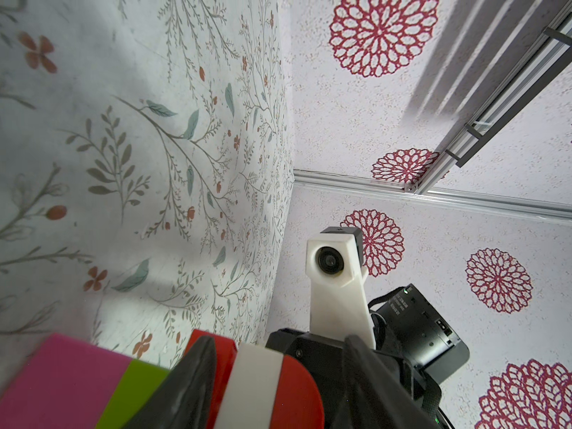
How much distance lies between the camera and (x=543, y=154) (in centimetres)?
56.3

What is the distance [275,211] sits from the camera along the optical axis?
576 millimetres

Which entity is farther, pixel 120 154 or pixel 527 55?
pixel 527 55

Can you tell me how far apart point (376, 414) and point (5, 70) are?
150 mm

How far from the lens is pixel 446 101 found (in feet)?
1.622

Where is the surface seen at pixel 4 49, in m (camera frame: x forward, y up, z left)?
(0.073, 0.048, 0.088)

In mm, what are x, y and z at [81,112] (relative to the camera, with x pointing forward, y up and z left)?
(101, 41, 86)

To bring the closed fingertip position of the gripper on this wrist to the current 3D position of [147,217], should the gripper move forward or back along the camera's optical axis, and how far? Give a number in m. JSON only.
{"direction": "forward", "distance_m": 0.057}

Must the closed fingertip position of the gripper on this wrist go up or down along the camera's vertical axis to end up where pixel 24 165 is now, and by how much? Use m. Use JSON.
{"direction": "up", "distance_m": 0.066}

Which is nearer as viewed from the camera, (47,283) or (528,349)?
(47,283)

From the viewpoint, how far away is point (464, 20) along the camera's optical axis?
1.195 ft

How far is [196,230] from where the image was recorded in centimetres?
21.8

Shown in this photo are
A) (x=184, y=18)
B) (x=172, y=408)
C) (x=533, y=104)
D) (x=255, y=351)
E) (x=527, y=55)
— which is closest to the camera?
(x=172, y=408)

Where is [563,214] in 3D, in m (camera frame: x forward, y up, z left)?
(0.728, 0.000, -0.841)

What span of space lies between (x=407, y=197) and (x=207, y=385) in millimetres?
834

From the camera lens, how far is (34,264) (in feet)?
0.296

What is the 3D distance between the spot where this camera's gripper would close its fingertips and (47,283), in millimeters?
99

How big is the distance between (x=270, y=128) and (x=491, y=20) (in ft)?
1.198

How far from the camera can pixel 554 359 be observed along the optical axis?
2.077ft

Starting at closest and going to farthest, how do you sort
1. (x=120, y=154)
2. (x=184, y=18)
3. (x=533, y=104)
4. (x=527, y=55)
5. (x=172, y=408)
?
(x=172, y=408), (x=120, y=154), (x=184, y=18), (x=527, y=55), (x=533, y=104)

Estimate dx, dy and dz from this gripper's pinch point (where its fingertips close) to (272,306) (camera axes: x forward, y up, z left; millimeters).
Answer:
(640, -215, 43)

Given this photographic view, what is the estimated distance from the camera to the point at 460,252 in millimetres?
741

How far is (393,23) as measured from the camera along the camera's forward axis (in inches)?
15.24

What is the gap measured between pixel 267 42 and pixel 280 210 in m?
0.366

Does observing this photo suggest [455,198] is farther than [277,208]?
Yes

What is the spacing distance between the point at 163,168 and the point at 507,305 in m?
0.920

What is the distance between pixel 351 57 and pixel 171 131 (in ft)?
1.366
